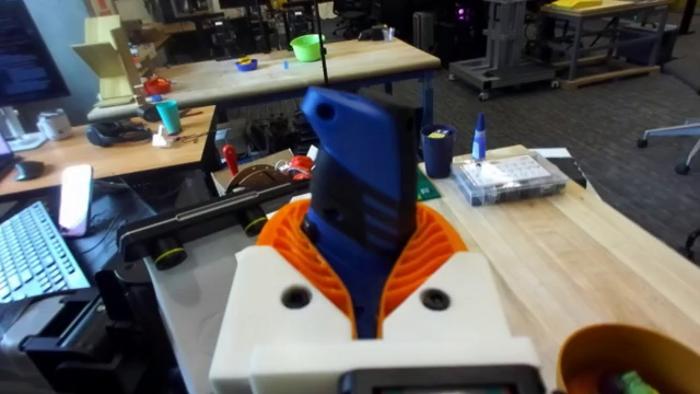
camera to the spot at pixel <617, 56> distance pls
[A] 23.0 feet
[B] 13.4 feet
[B] 13.4 feet
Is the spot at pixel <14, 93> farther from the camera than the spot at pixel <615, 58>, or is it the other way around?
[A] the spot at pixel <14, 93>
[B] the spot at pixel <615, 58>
[B] the spot at pixel <615, 58>
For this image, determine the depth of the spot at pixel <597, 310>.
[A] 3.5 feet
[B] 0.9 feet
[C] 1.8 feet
[C] 1.8 feet
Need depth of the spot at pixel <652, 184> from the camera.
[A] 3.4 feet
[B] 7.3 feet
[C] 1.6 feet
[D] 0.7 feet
[B] 7.3 feet
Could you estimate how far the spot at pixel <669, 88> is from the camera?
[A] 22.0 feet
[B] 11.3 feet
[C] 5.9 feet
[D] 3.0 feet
[B] 11.3 feet
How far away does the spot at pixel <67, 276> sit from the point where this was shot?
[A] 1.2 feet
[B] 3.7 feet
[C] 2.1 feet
[C] 2.1 feet
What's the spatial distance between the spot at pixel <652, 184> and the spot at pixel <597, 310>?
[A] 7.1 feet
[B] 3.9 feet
[A] 7.1 feet
